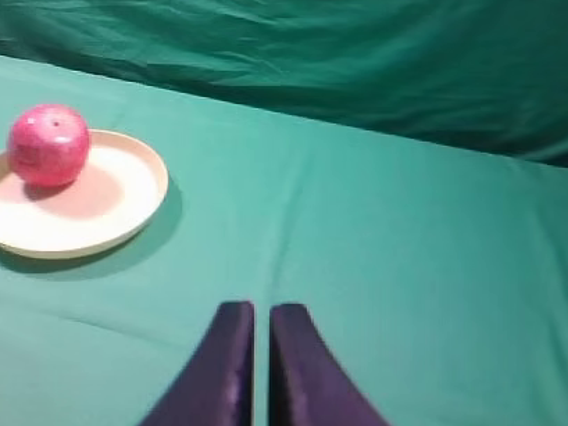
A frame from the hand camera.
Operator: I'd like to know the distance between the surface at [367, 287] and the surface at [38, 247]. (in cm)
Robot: 29.1 cm or so.
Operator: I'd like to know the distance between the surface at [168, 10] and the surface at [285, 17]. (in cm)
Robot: 14.4 cm or so.
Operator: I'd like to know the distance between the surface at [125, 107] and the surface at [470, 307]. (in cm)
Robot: 44.1 cm or so.
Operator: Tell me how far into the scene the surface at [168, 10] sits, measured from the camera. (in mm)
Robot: It's 796 mm away.
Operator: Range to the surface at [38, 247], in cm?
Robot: About 60.4 cm.
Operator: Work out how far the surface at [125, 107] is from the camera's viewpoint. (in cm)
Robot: Roughly 78.7 cm.
